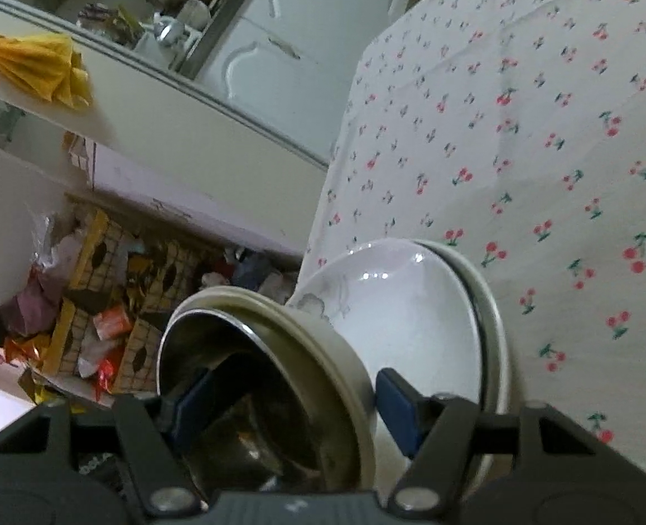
[request] is the spot at pixel 270,105 nearer to camera compared to the spot at pixel 313,242
[reply] no
[request] is the spot at pixel 337,192 nearer to camera compared to the spot at pixel 121,193
[reply] yes
[request] is the spot at pixel 548,284 nearer to camera compared to the spot at pixel 100,235
[reply] yes
[request] Can you tell how far the spot at pixel 394,160 is from the camera? Report lengths in inches.
[reply] 12.3 inches
